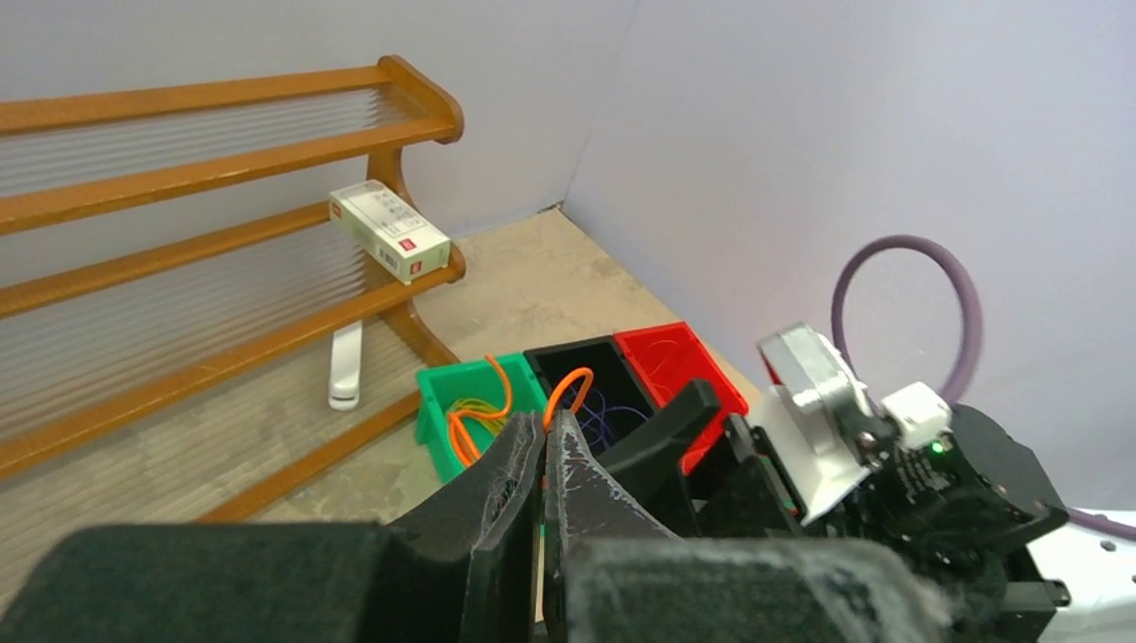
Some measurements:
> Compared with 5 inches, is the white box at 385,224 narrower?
Yes
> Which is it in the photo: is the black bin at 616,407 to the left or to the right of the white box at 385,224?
Right
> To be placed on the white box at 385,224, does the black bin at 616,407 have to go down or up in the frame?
Up
